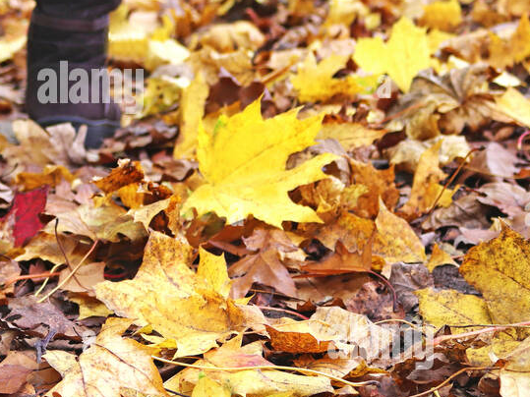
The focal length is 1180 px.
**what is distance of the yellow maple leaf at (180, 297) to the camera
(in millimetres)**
836

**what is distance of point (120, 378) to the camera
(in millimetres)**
772

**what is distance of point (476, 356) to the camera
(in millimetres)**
770

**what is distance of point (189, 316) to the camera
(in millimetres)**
819

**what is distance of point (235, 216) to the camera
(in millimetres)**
917

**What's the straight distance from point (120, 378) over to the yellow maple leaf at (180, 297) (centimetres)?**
9.0

